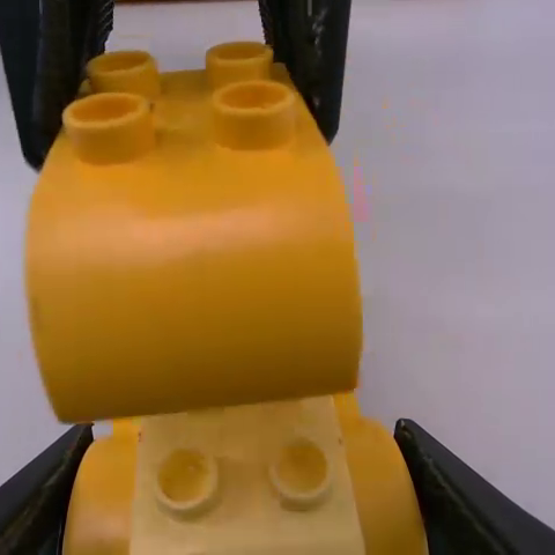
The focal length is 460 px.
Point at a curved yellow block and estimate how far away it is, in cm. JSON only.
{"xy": [192, 276], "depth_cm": 4.5}
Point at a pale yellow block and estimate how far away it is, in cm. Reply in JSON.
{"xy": [238, 517], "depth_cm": 6.1}
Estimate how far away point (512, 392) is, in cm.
11.5
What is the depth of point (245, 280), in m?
0.046
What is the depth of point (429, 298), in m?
0.137
